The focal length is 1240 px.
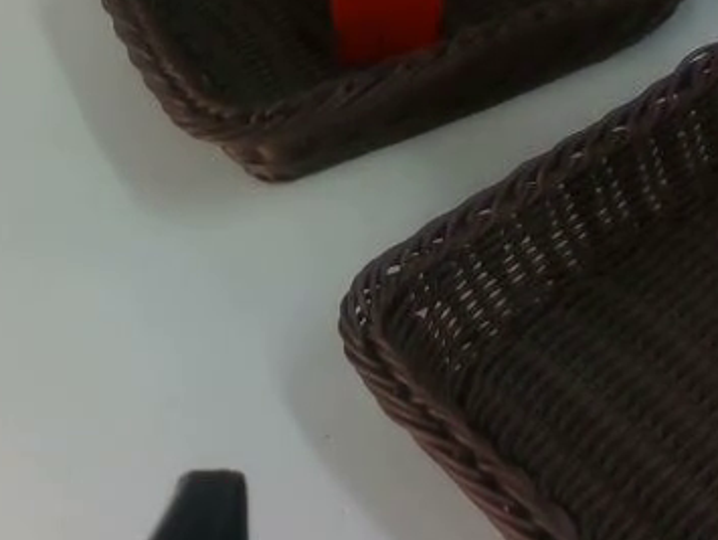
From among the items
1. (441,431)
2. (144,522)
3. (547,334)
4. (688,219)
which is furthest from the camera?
(688,219)

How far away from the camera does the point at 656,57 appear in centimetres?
61.5

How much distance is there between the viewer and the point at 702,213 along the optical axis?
54.1 cm

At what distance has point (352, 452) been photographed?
1.608 ft

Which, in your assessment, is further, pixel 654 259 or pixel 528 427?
pixel 654 259

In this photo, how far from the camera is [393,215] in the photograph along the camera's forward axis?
560mm

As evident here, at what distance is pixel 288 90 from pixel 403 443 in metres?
0.19

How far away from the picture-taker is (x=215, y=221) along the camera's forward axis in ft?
1.84

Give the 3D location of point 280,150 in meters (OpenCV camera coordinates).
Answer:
(-0.034, -0.052, 0.540)

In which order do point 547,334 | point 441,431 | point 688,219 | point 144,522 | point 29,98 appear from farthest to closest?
point 29,98, point 688,219, point 547,334, point 144,522, point 441,431

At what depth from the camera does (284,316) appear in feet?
1.73

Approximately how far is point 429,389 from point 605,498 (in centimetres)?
8.2

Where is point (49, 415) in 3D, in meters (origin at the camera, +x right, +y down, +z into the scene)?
(-0.126, 0.060, 0.502)

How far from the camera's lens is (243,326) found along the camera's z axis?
52.6 cm

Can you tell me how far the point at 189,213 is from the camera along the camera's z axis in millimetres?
564

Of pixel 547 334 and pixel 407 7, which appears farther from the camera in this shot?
pixel 407 7

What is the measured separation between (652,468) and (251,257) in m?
0.19

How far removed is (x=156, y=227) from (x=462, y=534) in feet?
0.65

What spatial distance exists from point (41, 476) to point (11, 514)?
19 mm

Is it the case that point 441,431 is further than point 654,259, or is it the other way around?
point 654,259

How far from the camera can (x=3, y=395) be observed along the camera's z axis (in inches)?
20.02

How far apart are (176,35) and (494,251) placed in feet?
0.71

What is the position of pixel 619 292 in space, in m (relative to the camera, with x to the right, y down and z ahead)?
(0.106, 0.009, 0.517)
